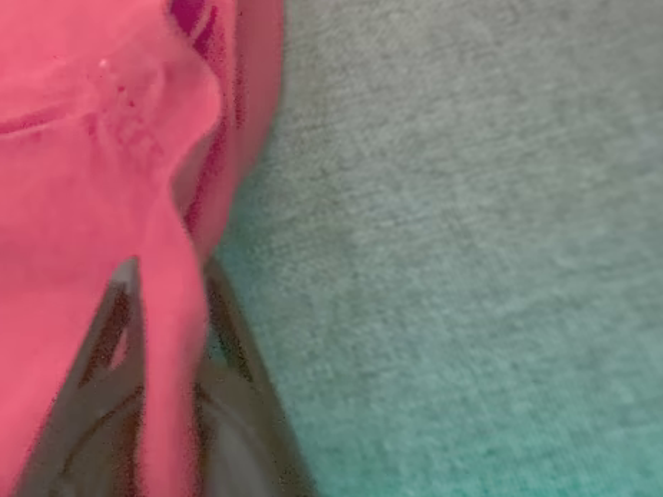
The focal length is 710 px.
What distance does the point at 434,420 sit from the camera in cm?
9.1

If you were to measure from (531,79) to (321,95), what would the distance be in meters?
0.030

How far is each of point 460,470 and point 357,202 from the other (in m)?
0.037

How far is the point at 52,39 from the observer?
117mm

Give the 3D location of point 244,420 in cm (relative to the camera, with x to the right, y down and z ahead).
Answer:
(-0.9, 1.7, 7.2)

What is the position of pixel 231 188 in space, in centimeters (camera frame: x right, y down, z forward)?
(-1.4, -0.9, 10.1)

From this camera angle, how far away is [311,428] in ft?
0.297

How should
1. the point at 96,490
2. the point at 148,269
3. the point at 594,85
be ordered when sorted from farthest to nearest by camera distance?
the point at 594,85 → the point at 148,269 → the point at 96,490

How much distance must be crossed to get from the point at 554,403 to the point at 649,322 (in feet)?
0.050

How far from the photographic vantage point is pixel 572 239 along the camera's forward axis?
9.9cm

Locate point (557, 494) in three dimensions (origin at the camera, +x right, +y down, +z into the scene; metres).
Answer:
(0.024, 0.027, 0.087)

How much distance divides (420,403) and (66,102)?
0.221 ft

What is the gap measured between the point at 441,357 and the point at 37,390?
0.052 meters

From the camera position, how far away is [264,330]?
96 millimetres

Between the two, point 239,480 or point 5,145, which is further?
point 5,145

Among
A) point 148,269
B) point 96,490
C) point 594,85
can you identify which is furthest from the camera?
point 594,85

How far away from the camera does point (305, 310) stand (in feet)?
0.318

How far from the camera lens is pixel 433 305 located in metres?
0.096

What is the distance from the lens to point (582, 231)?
0.100m

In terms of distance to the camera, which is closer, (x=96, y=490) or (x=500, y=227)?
(x=96, y=490)

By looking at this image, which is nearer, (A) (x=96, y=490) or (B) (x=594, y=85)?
(A) (x=96, y=490)

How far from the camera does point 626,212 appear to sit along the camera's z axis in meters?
0.101

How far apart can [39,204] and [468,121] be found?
63 mm
